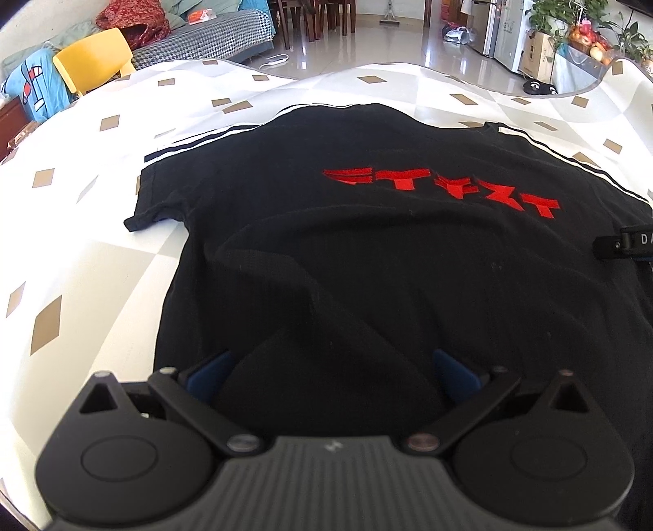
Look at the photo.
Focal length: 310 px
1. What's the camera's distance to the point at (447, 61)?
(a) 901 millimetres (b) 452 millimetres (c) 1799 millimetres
(c) 1799 millimetres
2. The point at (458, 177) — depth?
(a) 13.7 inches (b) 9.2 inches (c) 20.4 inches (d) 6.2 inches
(b) 9.2 inches
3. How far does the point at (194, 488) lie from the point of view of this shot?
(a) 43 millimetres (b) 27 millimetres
(a) 43 millimetres
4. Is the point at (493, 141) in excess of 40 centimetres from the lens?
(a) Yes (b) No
(b) No
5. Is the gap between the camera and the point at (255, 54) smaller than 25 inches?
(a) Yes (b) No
(b) No
